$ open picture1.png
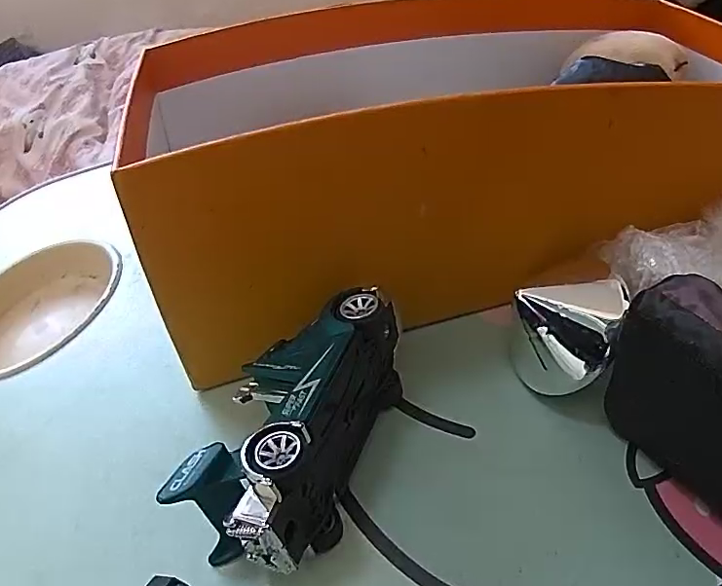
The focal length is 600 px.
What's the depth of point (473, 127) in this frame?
Around 12.7 cm.
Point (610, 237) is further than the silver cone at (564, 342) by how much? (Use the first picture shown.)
Around 2.9 cm.
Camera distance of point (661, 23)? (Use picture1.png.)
Around 24.0 cm.
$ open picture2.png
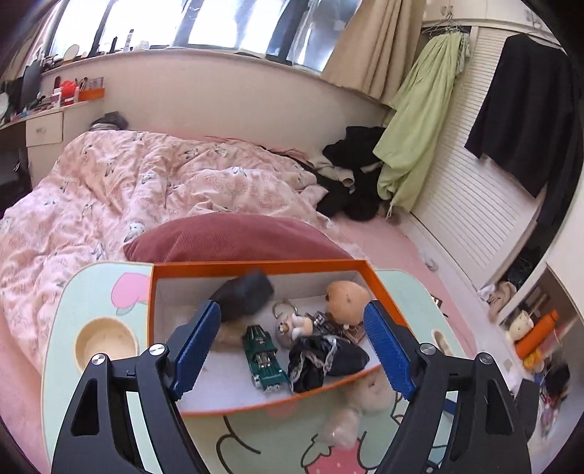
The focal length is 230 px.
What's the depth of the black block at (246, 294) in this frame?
Around 18.4 cm.
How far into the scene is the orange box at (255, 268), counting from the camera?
Around 20.7 cm.
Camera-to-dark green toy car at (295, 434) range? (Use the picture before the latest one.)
Around 10.4 cm.
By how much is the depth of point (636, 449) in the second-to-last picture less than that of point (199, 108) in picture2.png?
85.5 cm.
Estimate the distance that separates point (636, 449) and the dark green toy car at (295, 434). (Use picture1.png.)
Around 7.7 cm.
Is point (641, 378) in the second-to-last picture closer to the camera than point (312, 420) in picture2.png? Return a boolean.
True
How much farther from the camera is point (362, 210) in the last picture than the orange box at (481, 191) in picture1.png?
88.1 cm.
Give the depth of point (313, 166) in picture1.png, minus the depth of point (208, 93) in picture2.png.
-81.0 cm.
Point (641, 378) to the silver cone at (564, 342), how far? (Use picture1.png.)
Around 2.2 cm.
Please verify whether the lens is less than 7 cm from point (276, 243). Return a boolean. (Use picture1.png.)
False
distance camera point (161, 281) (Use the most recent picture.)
Around 17.1 cm.
